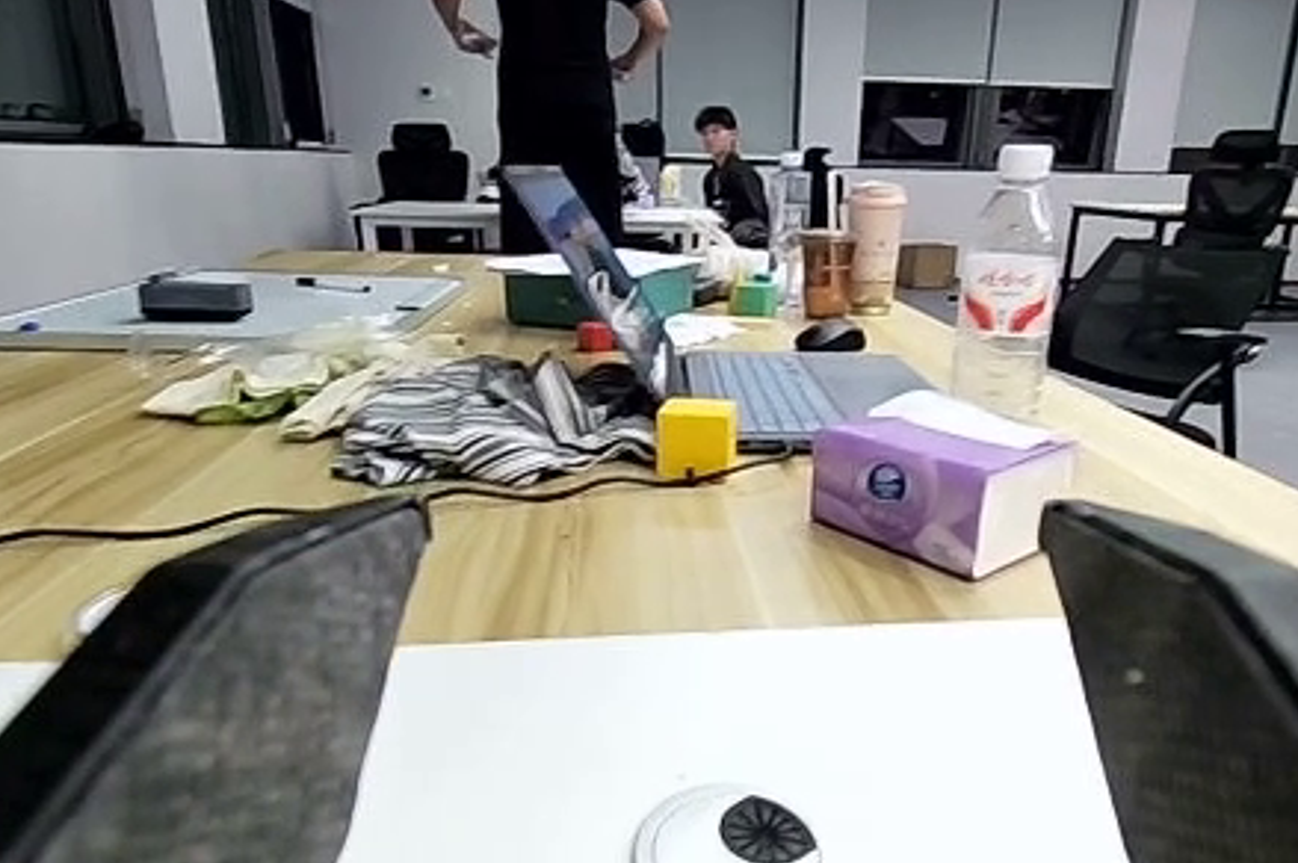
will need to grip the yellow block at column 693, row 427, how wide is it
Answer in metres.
Something like 0.05 metres.
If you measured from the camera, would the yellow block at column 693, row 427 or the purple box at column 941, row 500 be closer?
The purple box is closest.
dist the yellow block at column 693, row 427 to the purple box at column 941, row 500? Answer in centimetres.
Roughly 18 centimetres.
